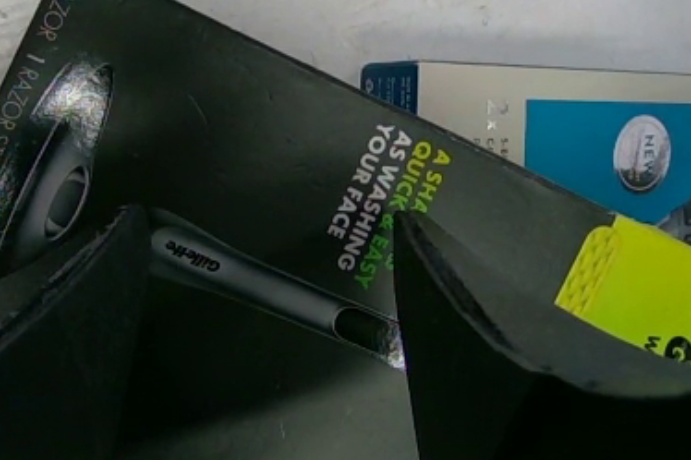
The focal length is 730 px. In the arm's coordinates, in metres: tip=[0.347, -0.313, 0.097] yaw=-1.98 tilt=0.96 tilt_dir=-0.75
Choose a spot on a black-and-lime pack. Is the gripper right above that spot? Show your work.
Black-and-lime pack: pixel (270, 174)
Going straight down, the gripper lands at: (261, 218)
Error right in the image ≈ 0.001 m
Error up in the image ≈ 0.009 m
Image right, in the arm's axes = (cos(yaw), sin(yaw)) = (cos(-1.98), sin(-1.98)) = (-0.398, -0.917)
Image up, in the arm's axes = (-sin(yaw), cos(yaw)) = (0.917, -0.398)
Move = error right × image right + error up × image up = 0.001 × (-0.398, -0.917) + 0.009 × (0.917, -0.398) = (0.008, -0.004) m
New position = tip + move = (0.347, -0.313) + (0.008, -0.004) = (0.355, -0.317) m
Distance to move = √(0.008² + (-0.004)²) = 0.009 m
Lined up (within 0.02 m)? 0.009 < 0.02, so yes
